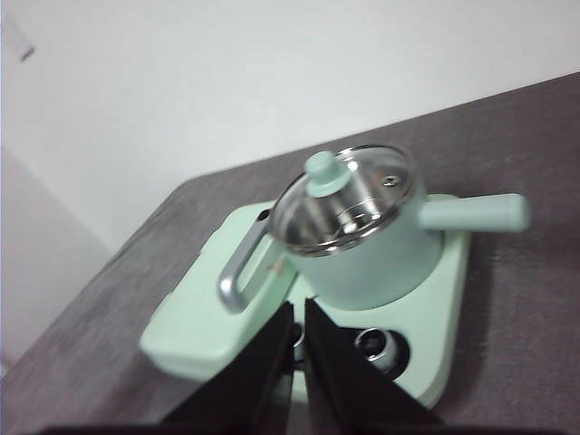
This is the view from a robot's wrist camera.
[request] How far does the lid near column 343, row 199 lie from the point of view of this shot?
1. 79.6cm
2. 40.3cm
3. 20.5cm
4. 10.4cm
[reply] 2.
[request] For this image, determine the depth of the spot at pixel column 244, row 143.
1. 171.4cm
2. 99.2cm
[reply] 2.
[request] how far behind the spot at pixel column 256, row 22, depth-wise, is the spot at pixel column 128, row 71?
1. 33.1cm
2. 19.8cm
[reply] 2.
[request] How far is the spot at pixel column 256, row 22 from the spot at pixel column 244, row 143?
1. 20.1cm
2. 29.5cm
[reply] 2.
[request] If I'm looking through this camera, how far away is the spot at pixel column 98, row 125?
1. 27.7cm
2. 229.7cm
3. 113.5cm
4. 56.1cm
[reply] 3.
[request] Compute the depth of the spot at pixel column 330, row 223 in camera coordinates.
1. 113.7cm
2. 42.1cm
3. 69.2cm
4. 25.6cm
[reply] 2.
